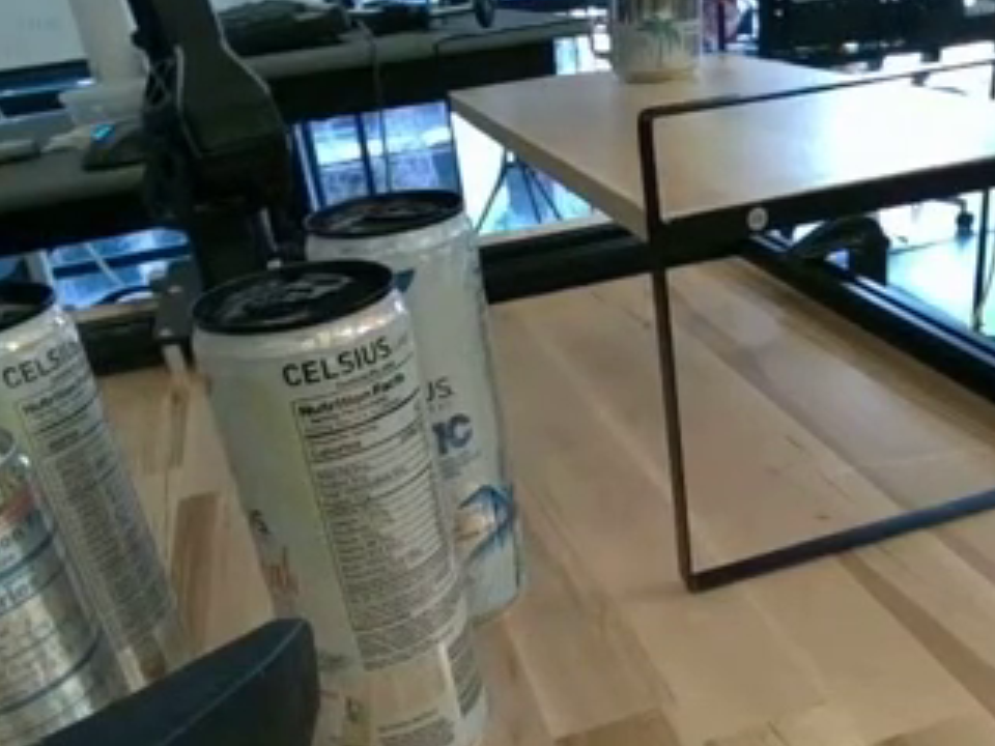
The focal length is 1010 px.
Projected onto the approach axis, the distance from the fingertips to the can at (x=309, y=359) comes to 0.15 meters.
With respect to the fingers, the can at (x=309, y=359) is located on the left.
